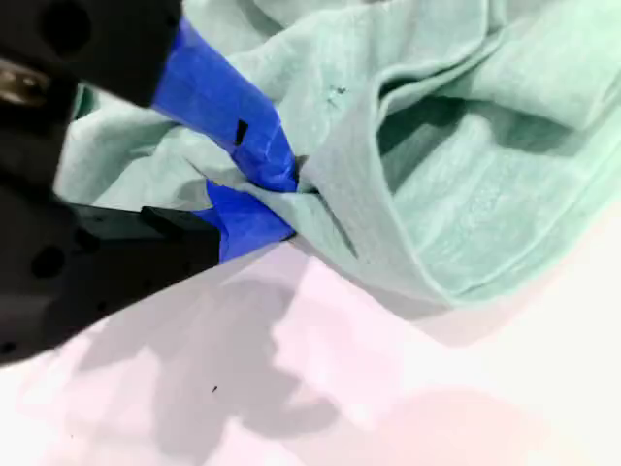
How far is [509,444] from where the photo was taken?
0.125 meters

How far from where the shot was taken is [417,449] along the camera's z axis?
133mm
